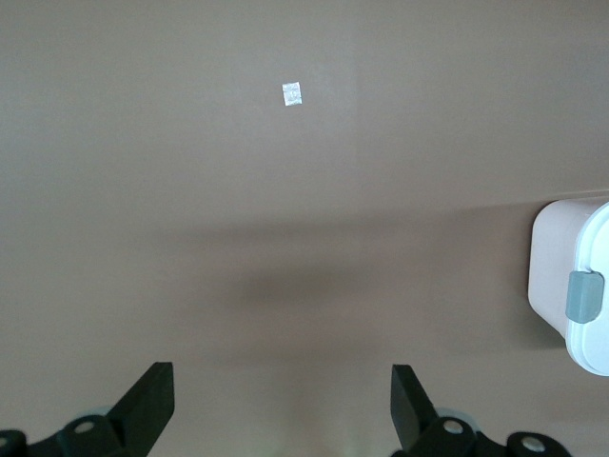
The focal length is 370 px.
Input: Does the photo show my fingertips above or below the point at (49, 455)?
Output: Above
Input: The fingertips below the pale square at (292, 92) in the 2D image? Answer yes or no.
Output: Yes
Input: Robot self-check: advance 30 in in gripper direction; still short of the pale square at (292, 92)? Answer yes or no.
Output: No
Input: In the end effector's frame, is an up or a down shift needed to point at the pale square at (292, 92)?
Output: Up
